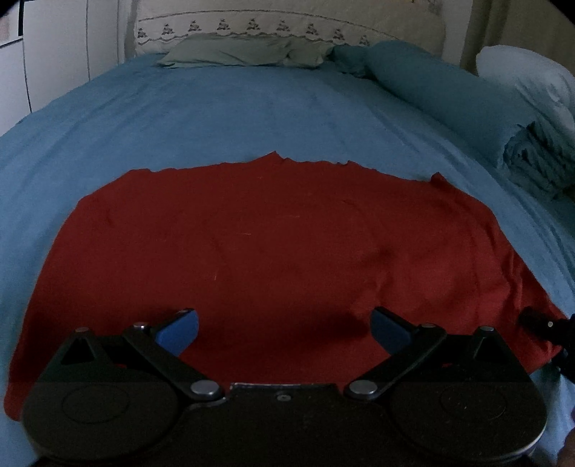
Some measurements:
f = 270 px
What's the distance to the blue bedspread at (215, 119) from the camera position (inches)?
Looks like 15.2 in.
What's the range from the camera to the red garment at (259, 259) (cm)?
Somewhere near 19.1 cm.
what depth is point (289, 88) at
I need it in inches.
It's about 23.4 in away.
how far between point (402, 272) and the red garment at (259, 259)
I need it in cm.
It's about 11.5 cm.
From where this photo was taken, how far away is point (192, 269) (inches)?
It's about 7.0 in away.
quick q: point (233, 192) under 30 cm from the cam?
Yep
